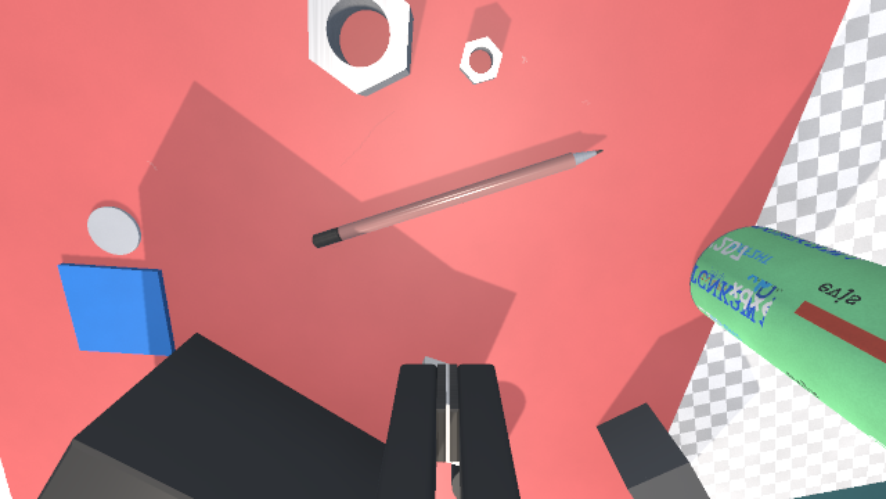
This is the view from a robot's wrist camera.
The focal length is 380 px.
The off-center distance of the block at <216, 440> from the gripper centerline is 10.4 cm left.
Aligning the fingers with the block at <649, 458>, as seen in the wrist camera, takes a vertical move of 10.0 cm down.
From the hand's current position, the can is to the right.
